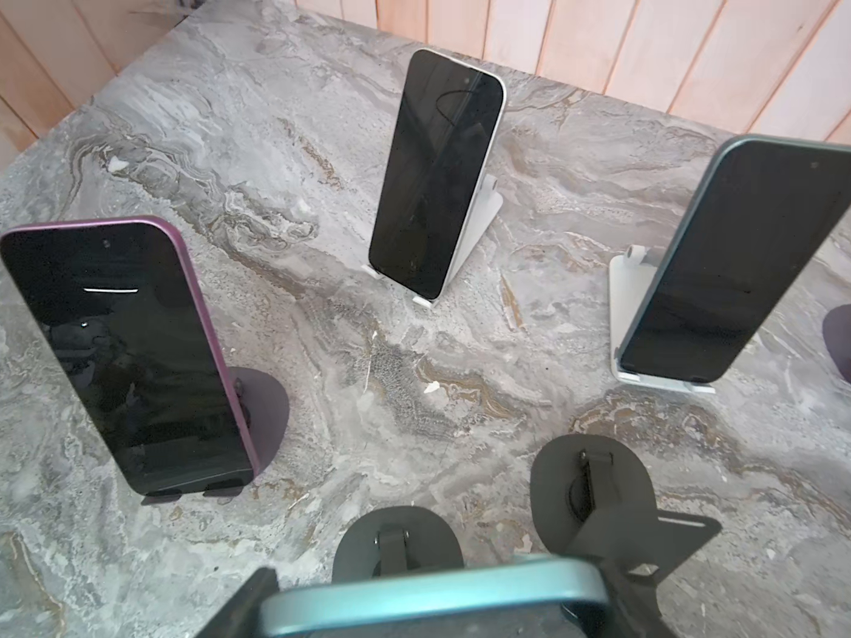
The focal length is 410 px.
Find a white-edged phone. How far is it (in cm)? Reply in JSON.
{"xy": [439, 170], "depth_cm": 28.1}
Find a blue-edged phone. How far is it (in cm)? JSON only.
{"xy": [740, 258], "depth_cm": 22.6}
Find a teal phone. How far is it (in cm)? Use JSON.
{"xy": [431, 592], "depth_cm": 7.7}
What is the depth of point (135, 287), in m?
0.18
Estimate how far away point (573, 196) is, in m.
0.39
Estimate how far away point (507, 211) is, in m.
0.38
